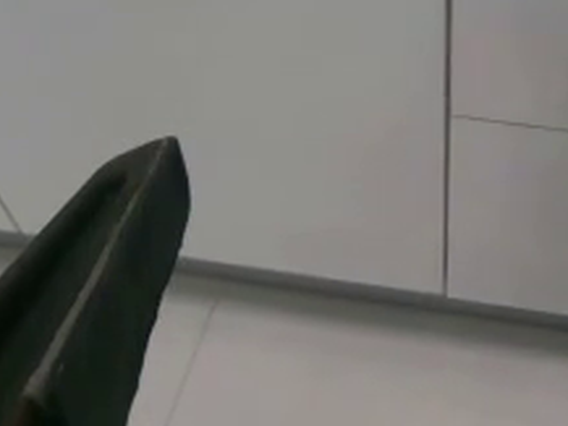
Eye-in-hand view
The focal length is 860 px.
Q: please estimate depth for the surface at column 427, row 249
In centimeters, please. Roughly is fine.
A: It's about 60 cm away.
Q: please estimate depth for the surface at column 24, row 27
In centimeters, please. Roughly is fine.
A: It's about 54 cm away.
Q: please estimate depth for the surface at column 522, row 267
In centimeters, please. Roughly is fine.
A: It's about 58 cm away.
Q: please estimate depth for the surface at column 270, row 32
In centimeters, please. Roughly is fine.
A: It's about 49 cm away.
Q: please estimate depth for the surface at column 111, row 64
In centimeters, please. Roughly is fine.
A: It's about 55 cm away.
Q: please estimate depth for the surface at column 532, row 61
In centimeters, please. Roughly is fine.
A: It's about 45 cm away.
